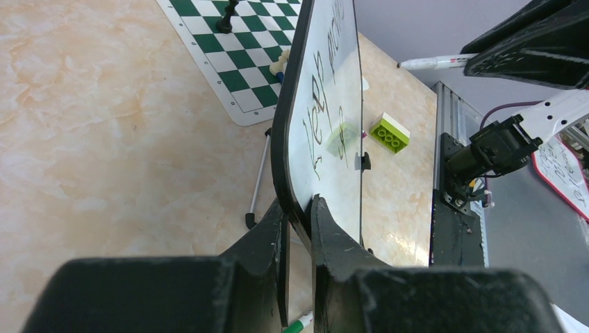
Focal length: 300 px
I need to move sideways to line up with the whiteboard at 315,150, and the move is 0.008 metres to the right.
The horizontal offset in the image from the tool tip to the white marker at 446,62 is 0.116 metres to the right.
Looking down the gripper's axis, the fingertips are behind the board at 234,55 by 0.349 metres.
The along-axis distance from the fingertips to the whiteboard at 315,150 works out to 0.024 metres.
